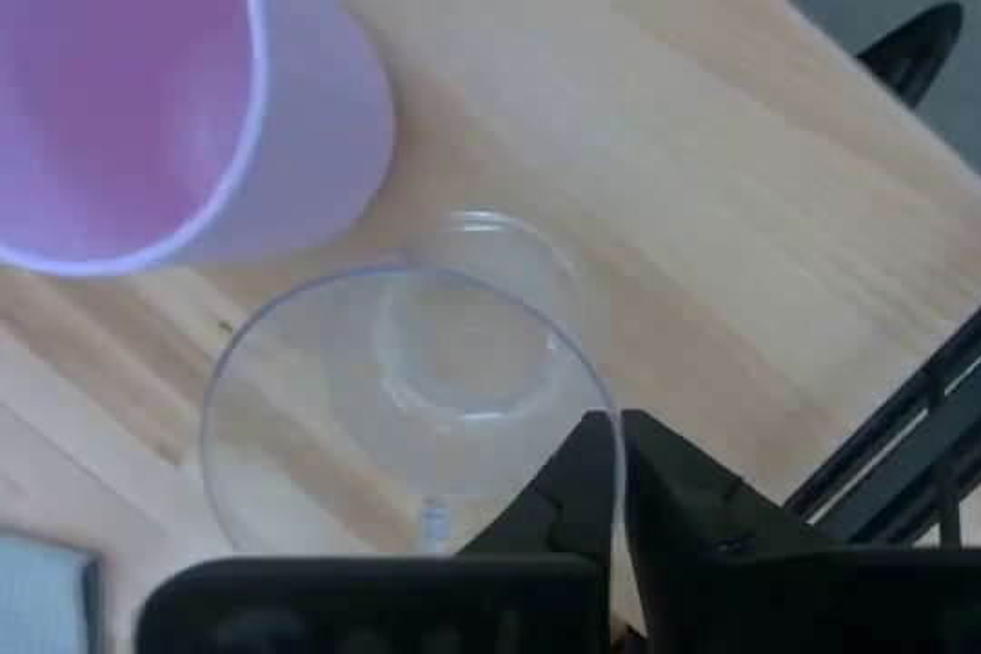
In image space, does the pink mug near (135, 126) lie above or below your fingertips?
Above
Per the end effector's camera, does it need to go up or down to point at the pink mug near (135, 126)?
Up
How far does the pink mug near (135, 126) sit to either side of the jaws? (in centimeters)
Left: 13.3 cm
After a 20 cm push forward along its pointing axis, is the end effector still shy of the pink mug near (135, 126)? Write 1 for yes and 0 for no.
0
